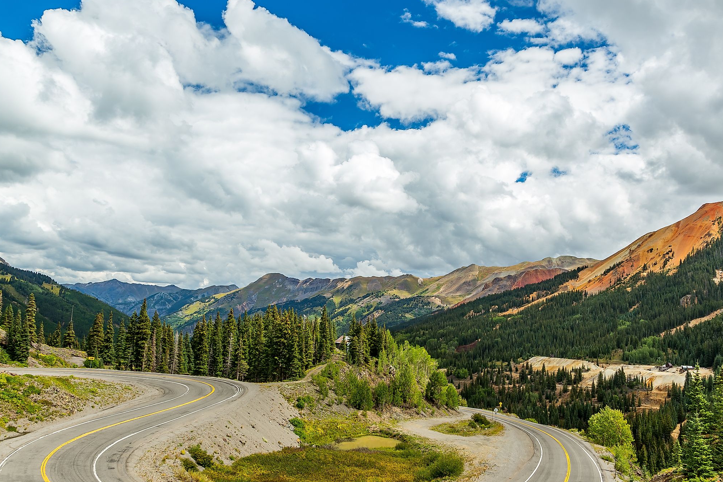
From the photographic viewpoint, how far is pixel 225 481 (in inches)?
1593

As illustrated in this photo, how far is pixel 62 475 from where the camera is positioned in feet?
109

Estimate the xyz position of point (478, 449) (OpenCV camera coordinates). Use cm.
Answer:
(1923, 3416, 6762)

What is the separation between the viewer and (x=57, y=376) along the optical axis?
57151 millimetres

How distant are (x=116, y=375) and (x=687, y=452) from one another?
3151 inches

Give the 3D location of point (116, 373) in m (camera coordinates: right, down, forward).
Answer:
(-41.75, 23.02, 75.22)

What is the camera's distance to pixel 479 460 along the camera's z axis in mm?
58600

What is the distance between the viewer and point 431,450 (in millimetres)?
68011

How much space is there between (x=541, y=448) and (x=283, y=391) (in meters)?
46.2

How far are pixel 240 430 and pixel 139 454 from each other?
58.7 feet

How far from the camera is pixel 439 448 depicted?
69600 millimetres

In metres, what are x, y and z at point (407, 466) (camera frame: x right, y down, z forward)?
(6.54, 31.12, 57.55)

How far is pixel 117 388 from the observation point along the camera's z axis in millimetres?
61733

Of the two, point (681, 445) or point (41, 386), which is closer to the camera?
point (41, 386)

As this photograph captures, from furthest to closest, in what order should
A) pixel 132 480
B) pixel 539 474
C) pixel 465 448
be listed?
pixel 465 448
pixel 539 474
pixel 132 480

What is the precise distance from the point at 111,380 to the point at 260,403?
22026 millimetres

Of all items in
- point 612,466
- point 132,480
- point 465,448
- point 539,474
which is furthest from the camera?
point 465,448

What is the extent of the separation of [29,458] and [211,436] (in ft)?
57.4

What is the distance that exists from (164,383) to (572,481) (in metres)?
63.0

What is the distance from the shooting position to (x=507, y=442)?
75.3m

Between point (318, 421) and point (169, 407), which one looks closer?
point (169, 407)

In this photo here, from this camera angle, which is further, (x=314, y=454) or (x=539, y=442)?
(x=539, y=442)

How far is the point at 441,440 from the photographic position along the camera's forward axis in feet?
253
